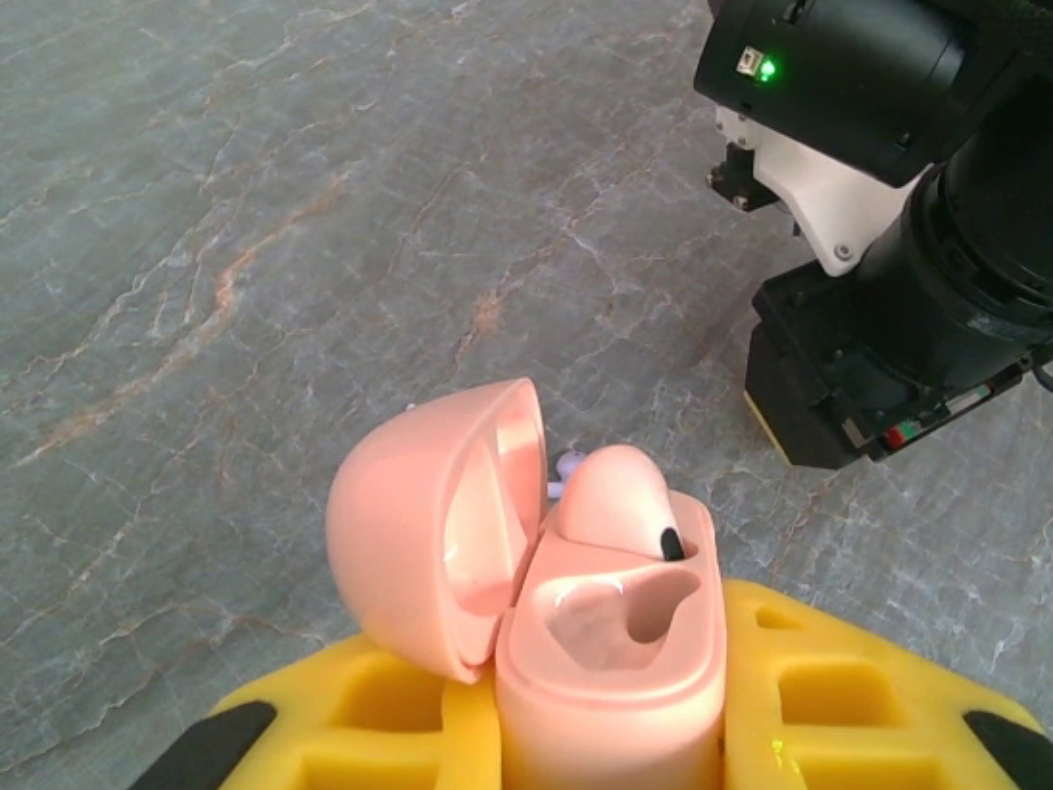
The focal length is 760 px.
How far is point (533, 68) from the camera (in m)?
0.42
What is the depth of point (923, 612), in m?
0.30
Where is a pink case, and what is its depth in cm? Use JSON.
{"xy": [612, 652], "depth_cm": 6.9}
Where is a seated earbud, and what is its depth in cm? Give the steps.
Location: (615, 493)
Edges: (566, 486), (671, 508)
Span in pixels = sqrt((671 - 566)**2 + (508 - 486)**2) = 107 px
Physical span ~ 1.2 cm
Depth = focal length * physical span / span in pixels = 760 * 1.2 / 107 = 8.5 cm
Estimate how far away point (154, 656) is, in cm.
25.6
